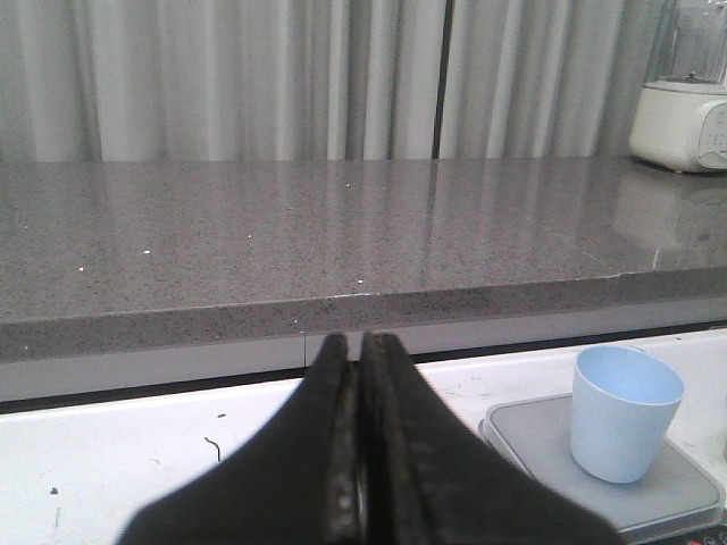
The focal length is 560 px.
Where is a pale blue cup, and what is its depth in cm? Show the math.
Pixel: (629, 442)
Edges: (616, 481), (633, 348)
Span in the image = √((633 - 616)² + (481 - 348)²) = 134 px
Actual span ≈ 10.2 cm
Distance from the camera = focal length × actual span / span in the image = 560 × 10.2 / 134 = 42.6 cm
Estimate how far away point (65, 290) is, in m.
0.567
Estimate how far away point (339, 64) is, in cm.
111.2
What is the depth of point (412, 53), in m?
1.154
